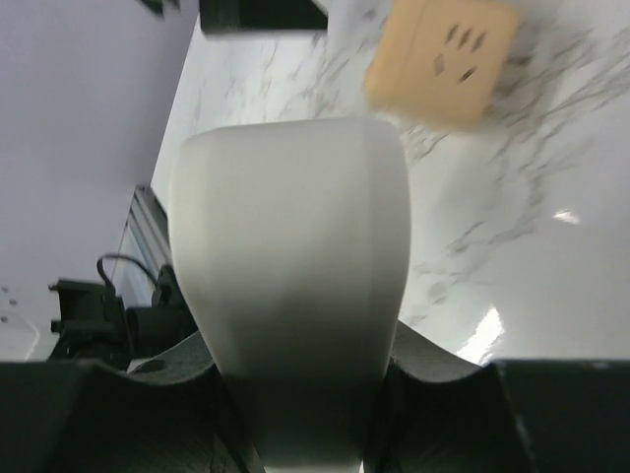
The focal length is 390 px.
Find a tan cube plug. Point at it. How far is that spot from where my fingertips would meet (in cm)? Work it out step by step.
Where the fingertips would meet: pixel (308, 291), depth ≈ 14.9 cm
Tan cube plug: pixel (434, 71), depth ≈ 17.8 cm
Forward = object depth − fingertip depth = 17.8 − 14.9 = 2.9 cm
Right of the fingertips ≈ 5.8 cm
Down from the fingertips ≈ -9.8 cm
Straight-line distance = √(forward² + right² + down²) = √(2.9² + 5.8² + (-9.8)²) = 11.8 cm
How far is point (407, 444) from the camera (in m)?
0.063
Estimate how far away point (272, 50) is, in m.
0.388
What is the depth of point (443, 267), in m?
0.230
